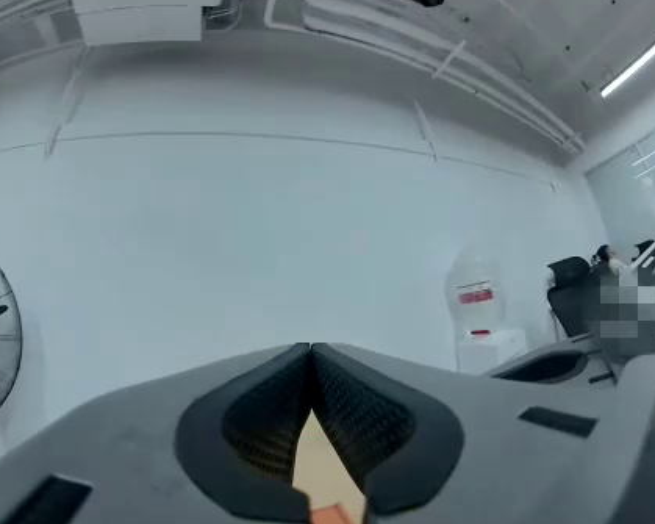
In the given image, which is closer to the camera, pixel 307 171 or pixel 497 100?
pixel 307 171

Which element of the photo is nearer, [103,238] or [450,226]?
[103,238]

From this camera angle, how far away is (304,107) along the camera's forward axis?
4.386 feet

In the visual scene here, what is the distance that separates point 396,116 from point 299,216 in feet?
4.13

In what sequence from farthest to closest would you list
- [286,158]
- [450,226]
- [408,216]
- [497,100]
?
[497,100], [450,226], [408,216], [286,158]

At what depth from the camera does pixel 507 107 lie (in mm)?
1822

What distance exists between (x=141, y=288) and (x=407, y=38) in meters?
2.20

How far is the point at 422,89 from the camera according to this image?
1.94m

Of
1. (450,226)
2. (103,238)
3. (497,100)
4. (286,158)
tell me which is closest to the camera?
(103,238)

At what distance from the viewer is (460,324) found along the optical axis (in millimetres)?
1285

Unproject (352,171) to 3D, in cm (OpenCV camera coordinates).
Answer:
(15.5, -53.3, 132.4)

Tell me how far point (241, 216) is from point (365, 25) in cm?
147.6

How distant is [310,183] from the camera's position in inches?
47.34

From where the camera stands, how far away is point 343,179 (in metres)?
1.28

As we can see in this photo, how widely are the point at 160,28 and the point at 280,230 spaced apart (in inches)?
59.81

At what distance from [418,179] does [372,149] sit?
1.225 feet

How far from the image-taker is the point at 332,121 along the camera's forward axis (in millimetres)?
1381

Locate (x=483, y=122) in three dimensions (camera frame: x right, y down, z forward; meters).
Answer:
(1.878, -1.557, 2.224)

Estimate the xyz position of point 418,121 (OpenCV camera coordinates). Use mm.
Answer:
(790, -1160, 1721)

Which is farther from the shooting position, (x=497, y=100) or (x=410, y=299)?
(x=497, y=100)

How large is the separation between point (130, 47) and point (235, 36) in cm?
85.6

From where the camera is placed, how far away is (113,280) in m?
0.77

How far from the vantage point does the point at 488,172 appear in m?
1.89
